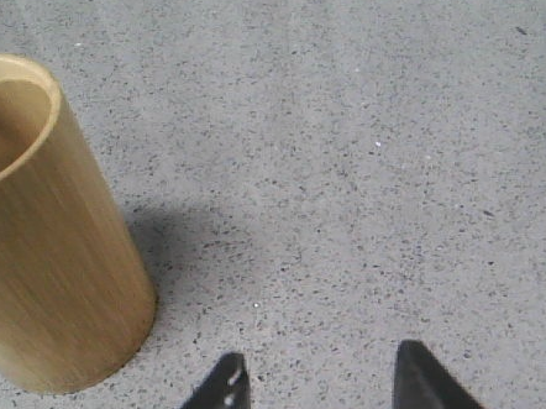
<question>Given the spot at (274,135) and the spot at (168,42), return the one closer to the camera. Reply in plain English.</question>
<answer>Should be the spot at (274,135).</answer>
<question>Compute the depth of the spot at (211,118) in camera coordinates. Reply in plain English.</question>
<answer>Close to 40.0 centimeters.</answer>
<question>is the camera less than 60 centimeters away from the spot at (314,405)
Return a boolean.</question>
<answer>true</answer>
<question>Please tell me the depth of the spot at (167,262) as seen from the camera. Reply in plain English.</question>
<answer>Roughly 32.8 centimeters from the viewpoint.</answer>
